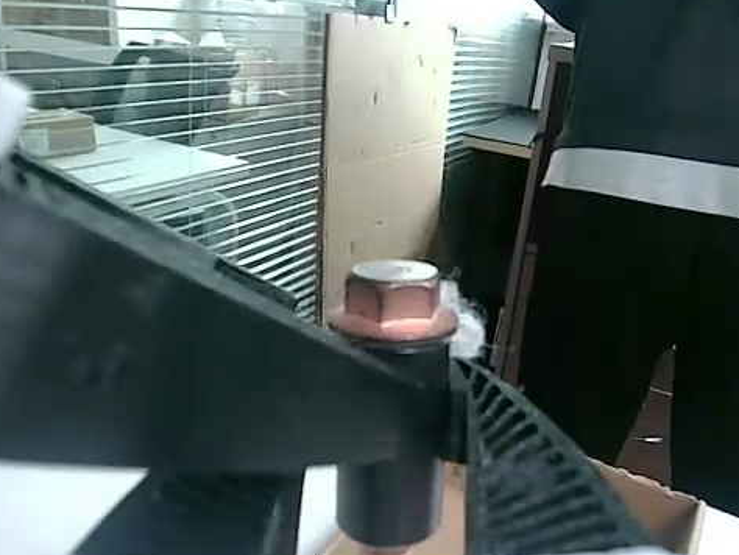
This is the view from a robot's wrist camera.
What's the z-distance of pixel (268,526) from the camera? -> 9.1 centimeters.
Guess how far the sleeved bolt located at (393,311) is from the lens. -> Its depth is about 12.5 centimeters.
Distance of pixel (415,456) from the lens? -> It's roughly 13.2 centimeters from the lens.
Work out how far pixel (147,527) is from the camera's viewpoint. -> Roughly 8.9 centimeters.
